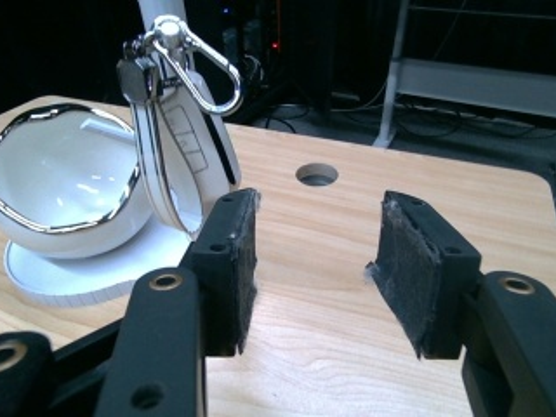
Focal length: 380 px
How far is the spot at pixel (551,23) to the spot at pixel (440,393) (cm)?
174.0cm
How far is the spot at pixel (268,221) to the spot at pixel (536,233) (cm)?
25.7cm
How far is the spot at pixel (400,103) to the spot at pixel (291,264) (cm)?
180.0cm
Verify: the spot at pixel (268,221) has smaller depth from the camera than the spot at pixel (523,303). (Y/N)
N
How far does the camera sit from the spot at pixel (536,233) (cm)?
35.0cm
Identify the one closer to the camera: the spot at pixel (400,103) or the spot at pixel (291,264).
The spot at pixel (291,264)
